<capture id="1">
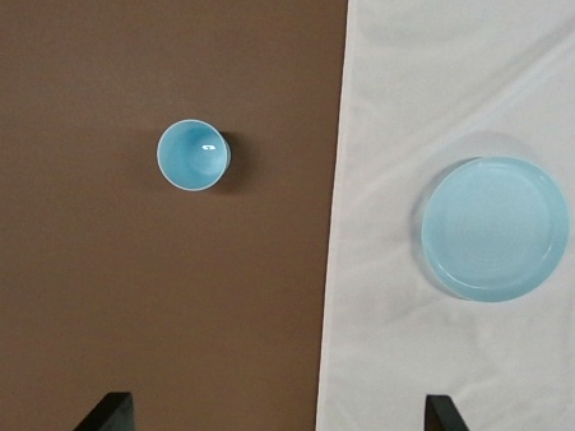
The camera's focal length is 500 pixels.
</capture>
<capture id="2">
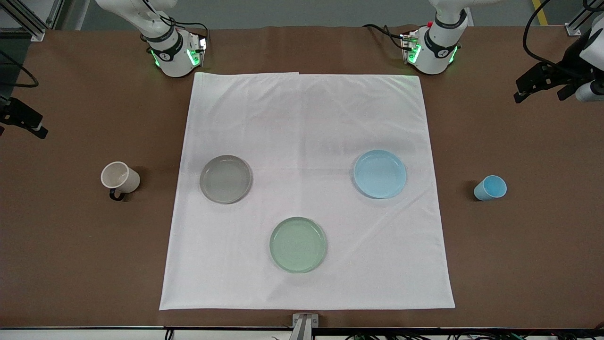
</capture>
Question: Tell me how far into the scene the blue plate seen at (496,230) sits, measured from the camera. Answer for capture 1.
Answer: 0.611 meters.

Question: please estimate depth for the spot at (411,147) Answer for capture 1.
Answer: 0.607 meters.

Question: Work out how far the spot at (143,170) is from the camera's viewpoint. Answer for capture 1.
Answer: 0.629 meters.

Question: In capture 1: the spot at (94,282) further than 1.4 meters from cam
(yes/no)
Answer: No.

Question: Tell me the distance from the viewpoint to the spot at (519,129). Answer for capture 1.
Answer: 0.598 meters.

